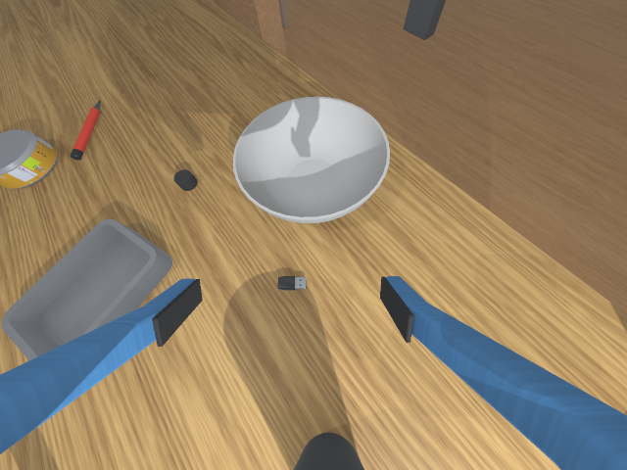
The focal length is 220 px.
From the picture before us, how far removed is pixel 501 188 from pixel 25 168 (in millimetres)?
1738

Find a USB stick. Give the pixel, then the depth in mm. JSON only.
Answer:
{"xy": [292, 283], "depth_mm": 239}

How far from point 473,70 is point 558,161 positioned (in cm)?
89.1

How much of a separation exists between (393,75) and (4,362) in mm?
2166

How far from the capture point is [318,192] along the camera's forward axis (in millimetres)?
288

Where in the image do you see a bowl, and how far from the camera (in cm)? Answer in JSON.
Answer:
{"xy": [312, 159], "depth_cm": 30.9}

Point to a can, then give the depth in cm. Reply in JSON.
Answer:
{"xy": [24, 159], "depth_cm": 30.7}

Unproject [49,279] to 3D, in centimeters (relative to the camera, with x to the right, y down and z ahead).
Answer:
(-28.5, 4.8, 24.2)

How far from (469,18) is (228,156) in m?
2.745

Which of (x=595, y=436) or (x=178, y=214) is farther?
(x=178, y=214)

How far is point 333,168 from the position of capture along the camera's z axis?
301 millimetres

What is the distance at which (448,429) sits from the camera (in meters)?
0.192

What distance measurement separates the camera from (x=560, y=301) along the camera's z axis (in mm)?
225

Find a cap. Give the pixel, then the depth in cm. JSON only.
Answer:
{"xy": [185, 180], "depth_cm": 29.3}

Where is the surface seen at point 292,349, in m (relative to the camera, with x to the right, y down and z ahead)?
(-0.021, 0.114, 0.223)

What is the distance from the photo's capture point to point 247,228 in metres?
0.279

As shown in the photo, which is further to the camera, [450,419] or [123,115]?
[123,115]

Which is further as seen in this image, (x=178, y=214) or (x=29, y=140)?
(x=29, y=140)

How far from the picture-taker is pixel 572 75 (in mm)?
1559

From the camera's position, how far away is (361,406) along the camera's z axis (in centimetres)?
20.2

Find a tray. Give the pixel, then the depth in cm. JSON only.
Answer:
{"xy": [86, 289], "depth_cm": 25.8}

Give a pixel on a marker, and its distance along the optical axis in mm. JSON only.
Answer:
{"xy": [85, 132], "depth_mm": 352}

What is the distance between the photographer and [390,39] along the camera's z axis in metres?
1.855
